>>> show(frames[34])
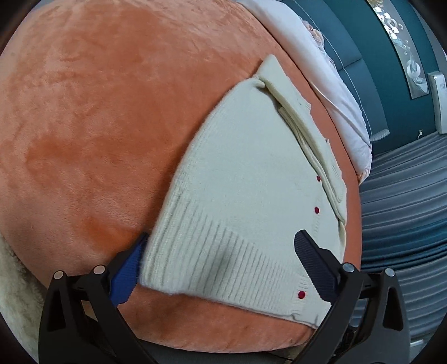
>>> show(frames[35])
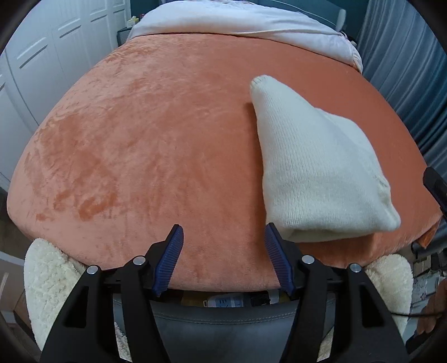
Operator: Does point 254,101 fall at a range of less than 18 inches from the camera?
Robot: yes
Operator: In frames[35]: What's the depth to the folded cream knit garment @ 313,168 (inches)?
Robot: about 6.6 inches
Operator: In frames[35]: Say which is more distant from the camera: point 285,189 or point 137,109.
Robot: point 137,109
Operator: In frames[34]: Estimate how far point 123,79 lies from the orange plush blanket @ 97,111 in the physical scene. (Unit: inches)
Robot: about 1.6 inches
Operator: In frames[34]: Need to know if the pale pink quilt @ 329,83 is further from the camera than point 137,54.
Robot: yes
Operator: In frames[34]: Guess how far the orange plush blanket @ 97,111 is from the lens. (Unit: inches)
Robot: about 3.6 inches
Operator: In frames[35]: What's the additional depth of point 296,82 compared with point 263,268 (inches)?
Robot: about 9.5 inches
